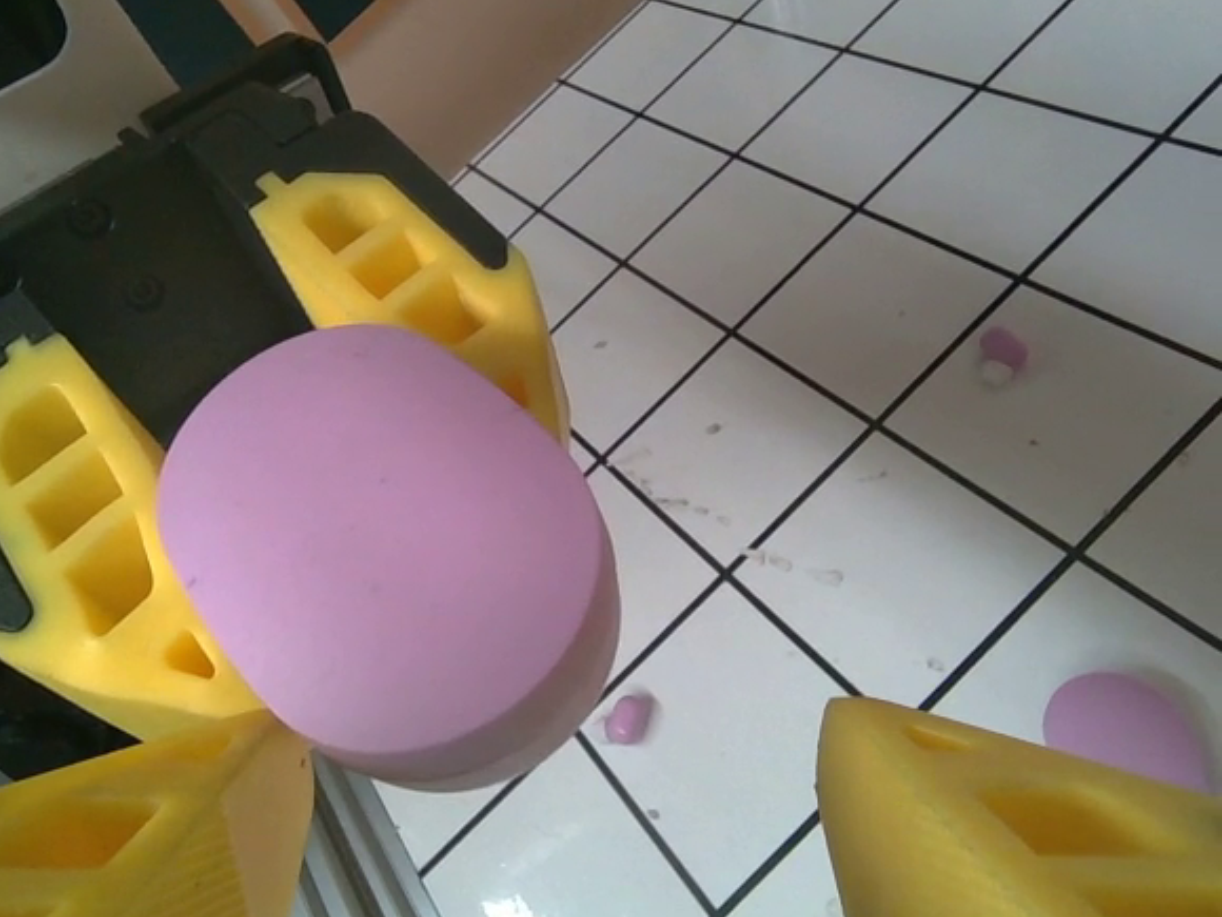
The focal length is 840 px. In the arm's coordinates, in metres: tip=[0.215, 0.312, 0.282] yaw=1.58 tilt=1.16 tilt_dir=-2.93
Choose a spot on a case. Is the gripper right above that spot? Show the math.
Case: at (382, 559)
Where the gripper would land: (565, 746)
Offset right in the image ≈ -0.006 m
Offset up in the image ≈ 0.011 m
Image right, in the arm's axes = (cos(yaw), sin(yaw)) = (cos(1.58), sin(1.58)) = (-0.009, 1.000)
Image up, in the arm's axes = (-sin(yaw), cos(yaw)) = (-1.000, -0.009)
Move = offset right · image right + offset up · image up = -0.006 · (-0.009, 1.000) + 0.011 · (-1.000, -0.009) = (-0.011, -0.006) m
New position = tip + move = (0.215, 0.312) + (-0.011, -0.006) = (0.204, 0.306) m
Length of the move = √((-0.011)² + (-0.006)²) = 0.013 m
Lined up (within 0.02 m)? 0.013 < 0.02, so yes
